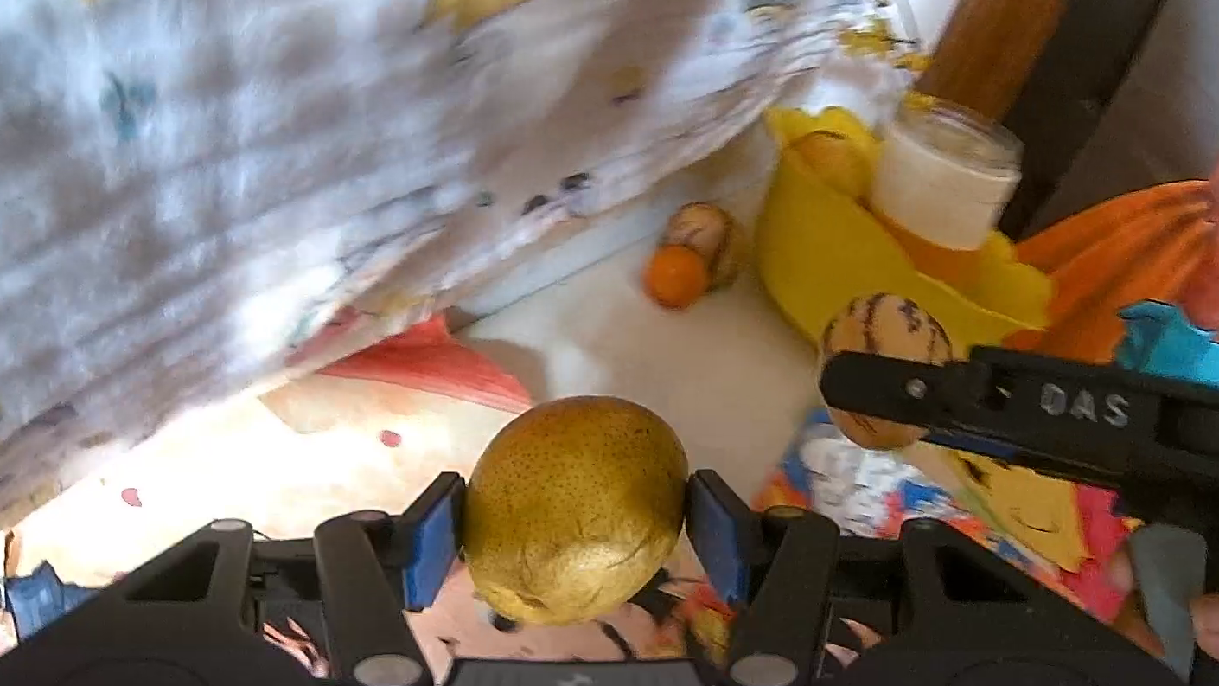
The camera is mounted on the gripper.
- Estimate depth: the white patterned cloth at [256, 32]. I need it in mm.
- The white patterned cloth at [256, 32] sits about 66mm away.
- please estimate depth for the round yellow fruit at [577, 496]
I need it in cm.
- Maybe 12.3cm.
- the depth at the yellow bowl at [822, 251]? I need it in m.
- It's roughly 0.317m from the lens.
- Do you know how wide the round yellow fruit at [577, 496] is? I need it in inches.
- I'd put it at 1.8in.
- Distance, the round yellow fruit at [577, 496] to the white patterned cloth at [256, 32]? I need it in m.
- Around 0.098m.
